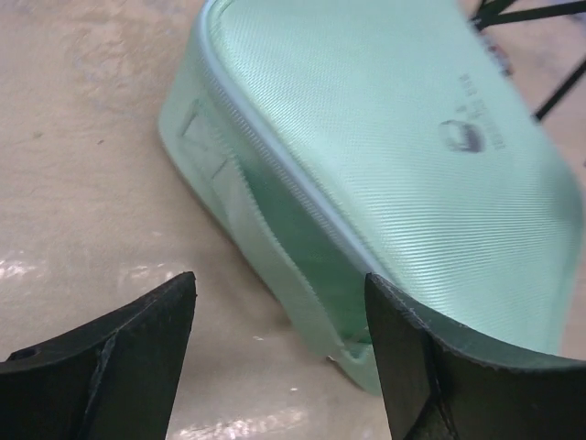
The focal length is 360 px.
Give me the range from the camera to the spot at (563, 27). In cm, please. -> Approx. 61.1 centimetres.
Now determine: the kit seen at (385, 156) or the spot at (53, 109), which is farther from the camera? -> The spot at (53, 109).
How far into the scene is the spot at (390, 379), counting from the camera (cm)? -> Approx. 11.0 centimetres.
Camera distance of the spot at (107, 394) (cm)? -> Approx. 7.8 centimetres.
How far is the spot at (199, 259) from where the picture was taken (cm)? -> Approx. 21.2 centimetres.
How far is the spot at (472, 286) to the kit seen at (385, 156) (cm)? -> Approx. 7.5 centimetres.
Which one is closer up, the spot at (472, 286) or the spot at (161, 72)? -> The spot at (472, 286).
